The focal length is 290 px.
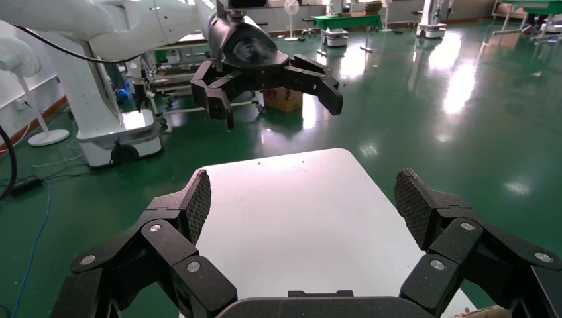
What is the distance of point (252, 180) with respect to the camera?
94.3cm

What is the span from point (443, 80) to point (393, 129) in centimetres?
173.7

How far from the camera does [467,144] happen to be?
2.42m

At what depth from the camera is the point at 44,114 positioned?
10.364 feet

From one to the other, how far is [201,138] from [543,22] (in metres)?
7.38

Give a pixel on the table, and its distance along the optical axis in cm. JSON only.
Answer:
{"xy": [291, 219], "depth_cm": 79.4}

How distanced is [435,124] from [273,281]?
2654mm

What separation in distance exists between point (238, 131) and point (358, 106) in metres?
1.33

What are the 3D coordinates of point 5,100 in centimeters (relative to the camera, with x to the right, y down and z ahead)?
(-265.1, -59.1, 273.9)

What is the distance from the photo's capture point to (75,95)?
191.5 cm

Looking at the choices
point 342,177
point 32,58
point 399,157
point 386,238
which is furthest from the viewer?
point 32,58

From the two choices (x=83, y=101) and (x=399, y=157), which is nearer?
(x=83, y=101)

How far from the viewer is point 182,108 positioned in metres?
3.23

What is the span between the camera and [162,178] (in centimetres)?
212.4

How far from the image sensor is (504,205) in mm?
1799

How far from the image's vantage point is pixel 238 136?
2624 millimetres

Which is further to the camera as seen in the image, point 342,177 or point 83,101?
point 83,101

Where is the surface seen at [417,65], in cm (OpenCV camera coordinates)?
(206.4, -147.4, 439.8)
